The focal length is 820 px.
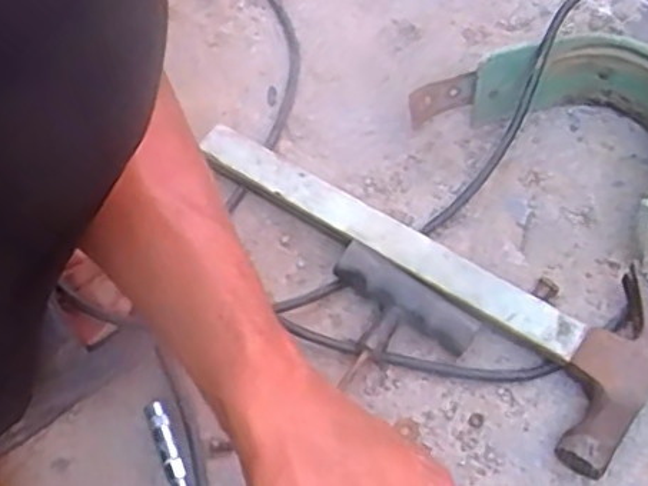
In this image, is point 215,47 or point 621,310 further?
point 215,47

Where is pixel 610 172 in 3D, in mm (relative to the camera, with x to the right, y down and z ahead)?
(202, -50, 570)

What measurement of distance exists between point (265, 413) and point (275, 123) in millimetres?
316

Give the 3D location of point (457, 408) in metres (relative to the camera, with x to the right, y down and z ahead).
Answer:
(0.079, 0.099, 0.487)

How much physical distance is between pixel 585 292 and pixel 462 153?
0.445ft

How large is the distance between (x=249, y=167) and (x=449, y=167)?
14.2cm

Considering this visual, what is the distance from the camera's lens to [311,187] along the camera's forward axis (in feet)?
1.795

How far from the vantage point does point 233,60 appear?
2.123 feet

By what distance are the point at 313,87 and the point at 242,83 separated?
55 mm

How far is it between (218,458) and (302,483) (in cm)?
17.2

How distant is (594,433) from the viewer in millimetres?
447

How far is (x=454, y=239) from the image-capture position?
21.71 inches

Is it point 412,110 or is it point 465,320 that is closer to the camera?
point 465,320

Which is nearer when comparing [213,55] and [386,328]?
[386,328]

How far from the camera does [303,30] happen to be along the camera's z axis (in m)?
0.664

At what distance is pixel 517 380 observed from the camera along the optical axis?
0.493 meters

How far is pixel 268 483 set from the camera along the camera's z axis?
32.2cm

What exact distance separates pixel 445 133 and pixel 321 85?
105 millimetres

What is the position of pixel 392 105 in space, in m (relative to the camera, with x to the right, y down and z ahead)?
(0.052, -0.104, 0.614)

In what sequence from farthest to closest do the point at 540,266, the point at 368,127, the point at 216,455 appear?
the point at 368,127 > the point at 540,266 > the point at 216,455

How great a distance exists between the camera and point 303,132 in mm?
603

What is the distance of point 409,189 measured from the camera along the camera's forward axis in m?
0.570

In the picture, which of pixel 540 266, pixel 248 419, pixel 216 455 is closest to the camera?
pixel 248 419
